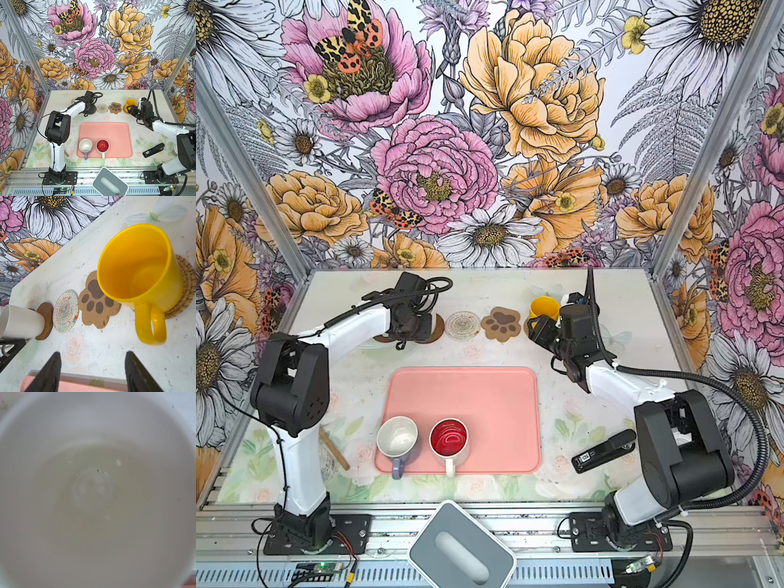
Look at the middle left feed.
how far left-right is the white mug at (20, 321) relative to the hand
[inches] No need to be exact.

left: 7

What's the camera's distance to the white mug at (20, 321)? [inches] No need to be exact. Leave out the unit.

12

